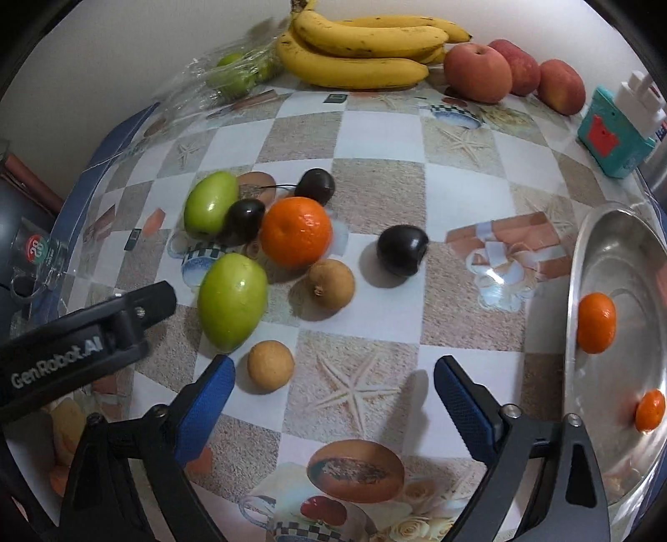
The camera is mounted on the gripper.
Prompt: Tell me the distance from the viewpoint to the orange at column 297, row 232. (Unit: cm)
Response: ~12 cm

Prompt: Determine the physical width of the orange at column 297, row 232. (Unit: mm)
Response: ~38 mm

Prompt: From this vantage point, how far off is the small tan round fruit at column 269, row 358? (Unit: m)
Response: ~0.12 m

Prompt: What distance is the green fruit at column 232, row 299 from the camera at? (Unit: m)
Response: ~0.12 m

